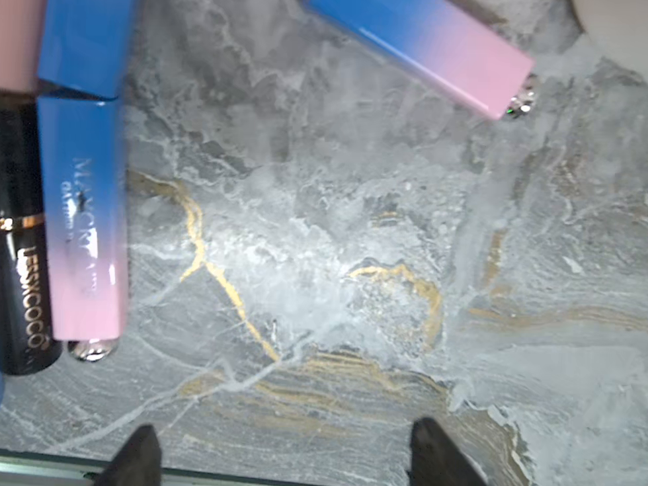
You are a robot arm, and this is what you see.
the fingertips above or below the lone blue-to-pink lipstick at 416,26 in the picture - below
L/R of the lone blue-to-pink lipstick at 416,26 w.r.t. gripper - right
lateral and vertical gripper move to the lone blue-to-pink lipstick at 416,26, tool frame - right 36mm, up 70mm
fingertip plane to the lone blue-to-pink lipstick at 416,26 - 66mm
